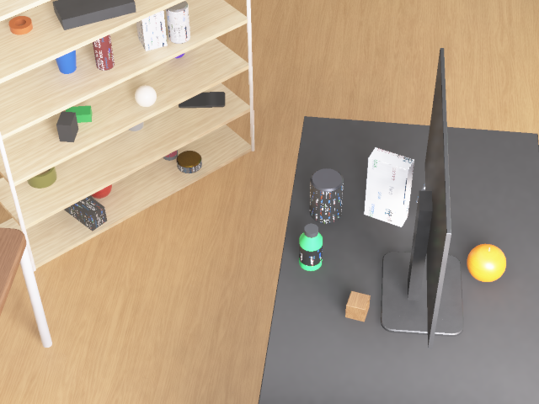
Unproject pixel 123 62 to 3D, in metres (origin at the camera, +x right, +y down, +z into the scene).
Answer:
(-0.430, -0.410, 3.025)

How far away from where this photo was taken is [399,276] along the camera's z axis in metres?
2.211

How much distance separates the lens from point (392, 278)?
86.93 inches

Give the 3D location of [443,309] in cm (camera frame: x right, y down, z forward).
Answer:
(36.3, 22.4, 214.6)

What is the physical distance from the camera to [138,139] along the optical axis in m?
3.322

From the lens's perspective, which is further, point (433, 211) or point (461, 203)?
point (461, 203)

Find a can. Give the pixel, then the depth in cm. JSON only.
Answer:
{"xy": [326, 195], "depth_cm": 226.9}

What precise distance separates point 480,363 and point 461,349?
47 millimetres

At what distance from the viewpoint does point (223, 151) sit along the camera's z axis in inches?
139.34

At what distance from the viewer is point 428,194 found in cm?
200.3

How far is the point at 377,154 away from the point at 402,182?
8.0 centimetres

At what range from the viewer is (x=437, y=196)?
189.7 centimetres

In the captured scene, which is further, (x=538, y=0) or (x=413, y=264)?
(x=538, y=0)

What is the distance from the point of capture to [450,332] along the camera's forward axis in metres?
2.104

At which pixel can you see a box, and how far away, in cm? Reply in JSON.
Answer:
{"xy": [388, 186], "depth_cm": 226.0}

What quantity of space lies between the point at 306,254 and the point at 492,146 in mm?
611

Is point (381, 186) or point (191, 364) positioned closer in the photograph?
point (381, 186)

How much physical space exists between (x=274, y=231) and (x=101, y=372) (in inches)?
28.81

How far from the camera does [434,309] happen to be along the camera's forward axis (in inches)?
71.87
